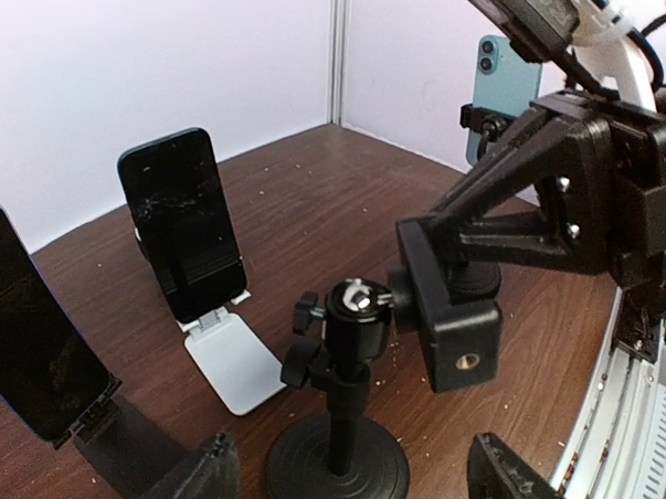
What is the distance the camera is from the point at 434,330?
10.4 centimetres

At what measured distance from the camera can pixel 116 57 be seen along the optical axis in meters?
0.483

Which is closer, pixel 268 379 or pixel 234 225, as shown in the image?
pixel 268 379

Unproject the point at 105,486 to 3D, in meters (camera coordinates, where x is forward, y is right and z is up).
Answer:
(0.234, -0.199, -0.199)

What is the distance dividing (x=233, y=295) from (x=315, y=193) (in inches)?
12.85

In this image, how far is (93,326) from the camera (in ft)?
1.217

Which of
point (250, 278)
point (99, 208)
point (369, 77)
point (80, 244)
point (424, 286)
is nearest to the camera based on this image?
point (424, 286)

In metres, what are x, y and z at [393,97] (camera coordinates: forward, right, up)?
(0.796, 0.136, 0.348)

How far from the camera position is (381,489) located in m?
0.241

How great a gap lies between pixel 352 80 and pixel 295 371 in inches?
32.41

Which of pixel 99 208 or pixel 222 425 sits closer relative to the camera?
pixel 222 425

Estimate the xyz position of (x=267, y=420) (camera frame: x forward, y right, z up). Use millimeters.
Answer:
(300, -58, -149)

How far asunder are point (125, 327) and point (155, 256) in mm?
182

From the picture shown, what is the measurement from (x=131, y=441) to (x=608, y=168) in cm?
37.7

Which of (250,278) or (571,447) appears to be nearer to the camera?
(571,447)

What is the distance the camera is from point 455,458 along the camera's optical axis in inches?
10.60

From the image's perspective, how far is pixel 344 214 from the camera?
555 mm

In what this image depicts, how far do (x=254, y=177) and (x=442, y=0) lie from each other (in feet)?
1.668

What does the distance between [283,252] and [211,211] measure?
0.701ft

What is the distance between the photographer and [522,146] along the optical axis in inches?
5.23

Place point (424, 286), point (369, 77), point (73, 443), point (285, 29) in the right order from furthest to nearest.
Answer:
point (369, 77) > point (285, 29) > point (73, 443) > point (424, 286)

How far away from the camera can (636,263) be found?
0.352 feet

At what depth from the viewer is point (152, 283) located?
433mm
